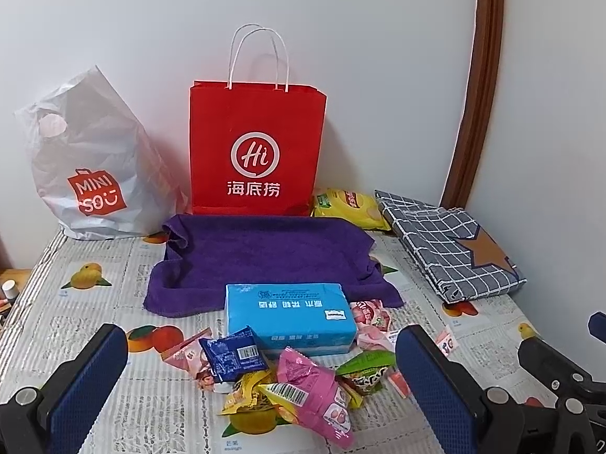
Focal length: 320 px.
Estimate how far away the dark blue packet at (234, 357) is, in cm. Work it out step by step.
True span ≈ 4.4 cm
Endpoints: (226, 336), (242, 375)
Span in the image = √((242 - 226)² + (375 - 336)²) = 42 px
Distance = focal length · true span / span in the image = 320 · 4.4 / 42 = 33.5 cm
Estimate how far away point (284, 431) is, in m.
0.30
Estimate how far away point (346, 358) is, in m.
0.39
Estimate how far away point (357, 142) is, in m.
0.70
